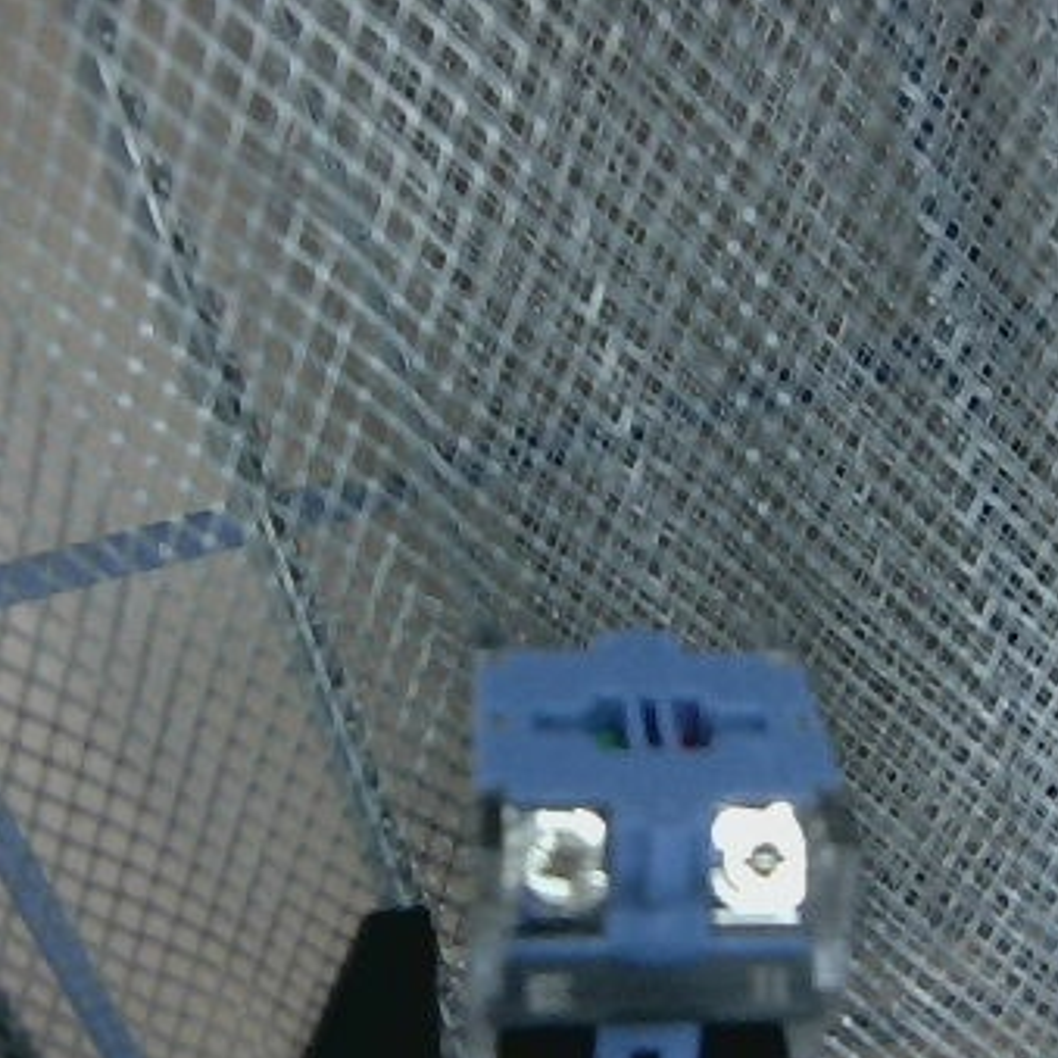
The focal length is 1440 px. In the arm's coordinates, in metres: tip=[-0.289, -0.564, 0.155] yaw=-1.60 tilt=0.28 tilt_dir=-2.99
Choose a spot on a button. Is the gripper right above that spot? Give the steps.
Button: pixel (647, 884)
Where the gripper would land: (762, 975)
Error right in the picture: about -0.014 m
Error up in the picture: about 0.028 m
Picture right, in the arm's axes = (cos(yaw), sin(yaw)) = (cos(-1.60), sin(-1.60)) = (-0.029, -1.000)
Picture up, in the arm's axes = (-sin(yaw), cos(yaw)) = (1.000, -0.029)
Move = error right * picture right + error up * picture up = -0.014 * (-0.029, -1.000) + 0.028 * (1.000, -0.029) = (0.028, 0.013) m
Target = tip + move = (-0.289, -0.564) + (0.028, 0.013) = (-0.261, -0.551) m
Length of the move = sqrt(0.028^2 + 0.013^2) = 0.031 m
Lined up (within 0.02 m)? 0.031 >= 0.02, so no
